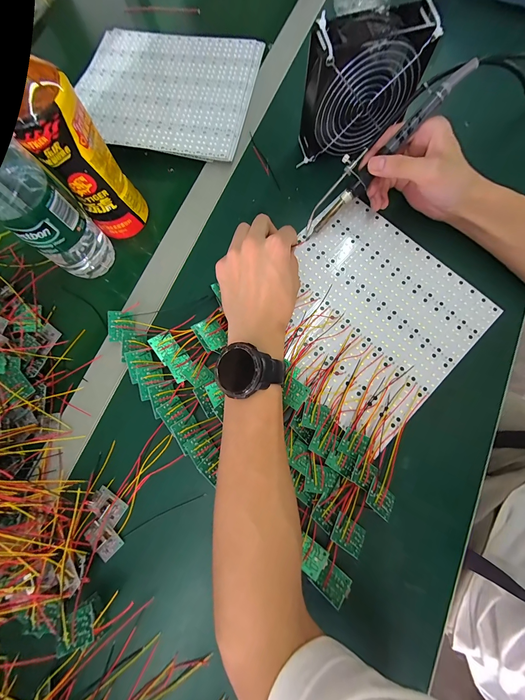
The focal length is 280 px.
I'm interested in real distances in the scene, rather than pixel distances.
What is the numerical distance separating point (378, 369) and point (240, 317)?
0.545 ft

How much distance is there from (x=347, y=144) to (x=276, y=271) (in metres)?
0.23

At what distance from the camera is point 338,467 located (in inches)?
10.83

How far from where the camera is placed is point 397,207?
0.35 m

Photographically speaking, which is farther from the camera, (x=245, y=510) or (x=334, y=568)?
(x=334, y=568)

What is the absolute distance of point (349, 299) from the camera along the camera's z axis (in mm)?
328

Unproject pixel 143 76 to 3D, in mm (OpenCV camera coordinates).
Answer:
(-174, -402, 405)

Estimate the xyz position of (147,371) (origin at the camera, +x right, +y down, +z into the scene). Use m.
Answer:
(-0.126, 0.023, 0.301)

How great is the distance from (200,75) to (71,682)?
721 millimetres

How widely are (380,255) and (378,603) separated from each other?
37.2 cm

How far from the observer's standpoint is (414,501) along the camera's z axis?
29.5 centimetres

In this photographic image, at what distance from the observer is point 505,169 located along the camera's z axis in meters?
0.49

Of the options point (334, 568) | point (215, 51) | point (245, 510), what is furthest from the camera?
point (215, 51)

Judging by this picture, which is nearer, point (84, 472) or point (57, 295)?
point (84, 472)

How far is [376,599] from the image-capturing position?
0.884 feet

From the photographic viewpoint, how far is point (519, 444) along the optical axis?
0.40 m

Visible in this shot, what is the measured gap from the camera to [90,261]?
0.35m

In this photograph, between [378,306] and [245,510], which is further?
[378,306]

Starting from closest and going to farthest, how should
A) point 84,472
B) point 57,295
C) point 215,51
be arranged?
point 84,472
point 57,295
point 215,51

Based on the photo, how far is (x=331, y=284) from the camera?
1.089 ft

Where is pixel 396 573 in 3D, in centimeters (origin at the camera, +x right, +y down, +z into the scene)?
(13.2, 22.0, 27.2)

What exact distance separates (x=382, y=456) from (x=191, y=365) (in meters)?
0.23

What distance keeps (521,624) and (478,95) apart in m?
0.69
